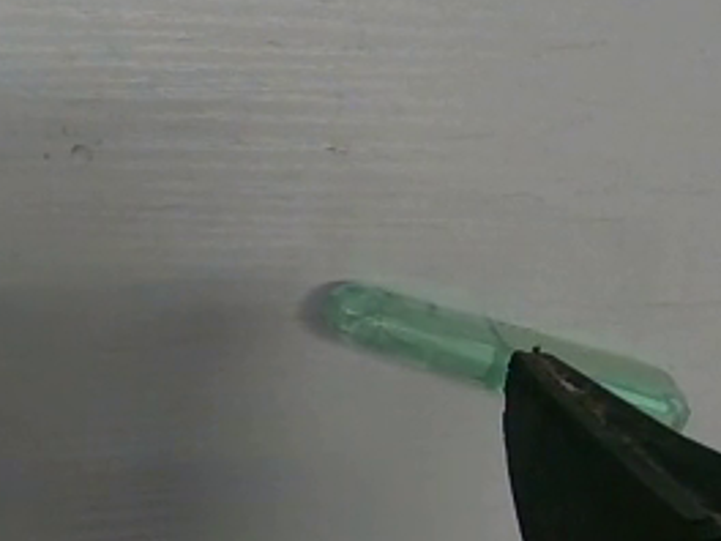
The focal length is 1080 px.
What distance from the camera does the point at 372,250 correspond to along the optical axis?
0.238 m

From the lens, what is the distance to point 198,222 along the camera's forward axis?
225 millimetres

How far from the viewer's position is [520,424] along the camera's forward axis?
144mm

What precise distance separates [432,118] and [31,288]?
0.092m

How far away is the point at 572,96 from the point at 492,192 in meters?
0.027

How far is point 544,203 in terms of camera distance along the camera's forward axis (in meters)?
0.246

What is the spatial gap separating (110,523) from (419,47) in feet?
0.418

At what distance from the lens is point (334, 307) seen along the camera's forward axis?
0.229 m

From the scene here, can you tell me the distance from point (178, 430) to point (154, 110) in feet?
0.241

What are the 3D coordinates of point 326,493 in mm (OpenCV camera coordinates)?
(-9, 53, 257)

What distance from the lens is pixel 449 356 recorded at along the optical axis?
0.765ft

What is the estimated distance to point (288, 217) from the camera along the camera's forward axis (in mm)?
230

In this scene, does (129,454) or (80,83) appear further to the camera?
(129,454)

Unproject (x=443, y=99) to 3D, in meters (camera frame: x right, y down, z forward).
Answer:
(0.017, -0.036, 0.231)

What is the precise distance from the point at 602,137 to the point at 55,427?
137 millimetres

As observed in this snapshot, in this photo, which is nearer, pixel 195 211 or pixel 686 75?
pixel 195 211

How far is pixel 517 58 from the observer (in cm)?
23.2

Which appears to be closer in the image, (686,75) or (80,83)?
(80,83)

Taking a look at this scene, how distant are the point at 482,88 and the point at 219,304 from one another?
7.3 centimetres

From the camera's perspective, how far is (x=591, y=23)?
0.768 ft

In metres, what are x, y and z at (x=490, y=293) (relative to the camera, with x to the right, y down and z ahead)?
(0.029, 0.005, 0.250)
